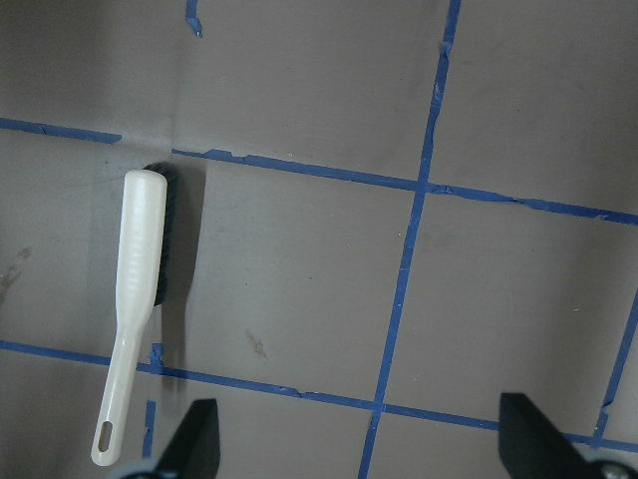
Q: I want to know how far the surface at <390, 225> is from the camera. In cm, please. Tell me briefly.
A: Maybe 46.5 centimeters.
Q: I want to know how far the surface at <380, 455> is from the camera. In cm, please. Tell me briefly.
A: Maybe 51.0 centimeters.
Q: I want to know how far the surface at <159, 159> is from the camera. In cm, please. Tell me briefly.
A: Maybe 46.4 centimeters.
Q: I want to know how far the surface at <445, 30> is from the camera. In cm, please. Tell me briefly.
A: Maybe 43.1 centimeters.
